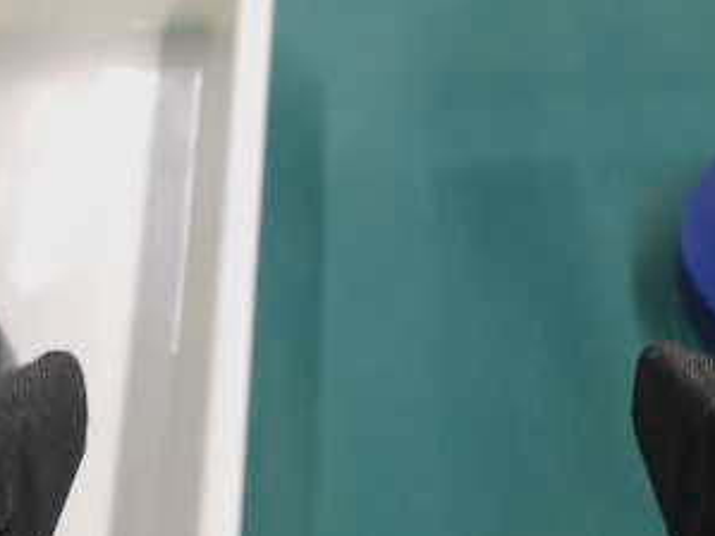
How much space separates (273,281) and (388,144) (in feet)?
0.193

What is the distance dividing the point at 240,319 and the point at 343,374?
0.047 metres

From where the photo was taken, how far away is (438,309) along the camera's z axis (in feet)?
1.415

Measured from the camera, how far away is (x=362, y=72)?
482 millimetres

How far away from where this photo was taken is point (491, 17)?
491mm

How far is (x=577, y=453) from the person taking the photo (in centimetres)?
40.4

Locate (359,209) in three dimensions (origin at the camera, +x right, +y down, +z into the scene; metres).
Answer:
(0.001, -0.017, 0.453)

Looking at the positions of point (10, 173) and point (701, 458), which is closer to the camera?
point (701, 458)

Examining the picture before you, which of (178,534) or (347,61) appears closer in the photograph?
(178,534)

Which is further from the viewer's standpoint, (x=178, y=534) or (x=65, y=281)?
(x=65, y=281)

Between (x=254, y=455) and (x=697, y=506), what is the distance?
27.5cm

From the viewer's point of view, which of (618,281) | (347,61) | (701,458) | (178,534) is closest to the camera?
(701,458)

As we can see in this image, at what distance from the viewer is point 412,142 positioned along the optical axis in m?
0.465

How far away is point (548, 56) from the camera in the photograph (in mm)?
481

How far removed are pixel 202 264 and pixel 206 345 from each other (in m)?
0.035

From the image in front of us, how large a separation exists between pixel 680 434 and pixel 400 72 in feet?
1.130

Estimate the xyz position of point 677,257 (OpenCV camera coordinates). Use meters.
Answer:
(0.091, -0.003, 0.435)

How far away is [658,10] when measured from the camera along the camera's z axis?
1.600 feet

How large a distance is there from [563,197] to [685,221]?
4.1cm

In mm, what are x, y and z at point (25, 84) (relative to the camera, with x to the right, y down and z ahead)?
(-106, -58, 488)

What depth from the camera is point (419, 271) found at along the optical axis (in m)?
0.439

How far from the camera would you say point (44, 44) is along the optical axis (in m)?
0.496

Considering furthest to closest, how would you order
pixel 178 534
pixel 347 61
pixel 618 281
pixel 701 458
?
pixel 347 61
pixel 618 281
pixel 178 534
pixel 701 458
